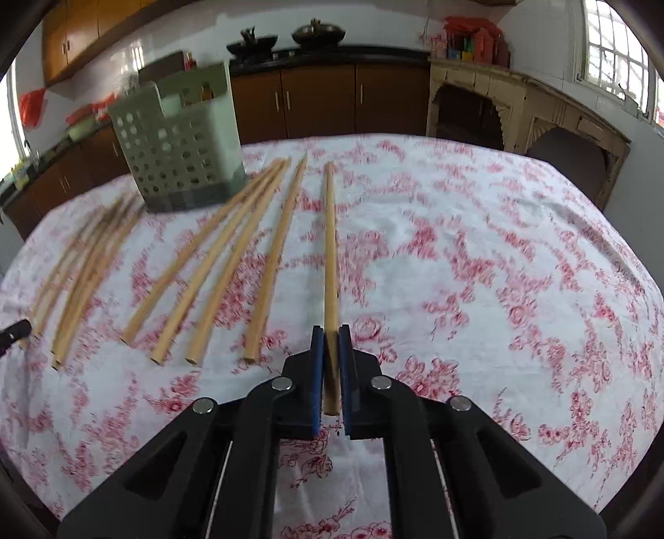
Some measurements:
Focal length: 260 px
what's the real distance the holder at column 183, row 141 to the spot at column 362, row 372
approximately 0.237 m
Depth reading at the spot at column 306, row 401?
approximately 0.074 m
Give me the direct distance from the spot at column 221, row 268 to the spot at column 306, row 401.
approximately 0.134 m
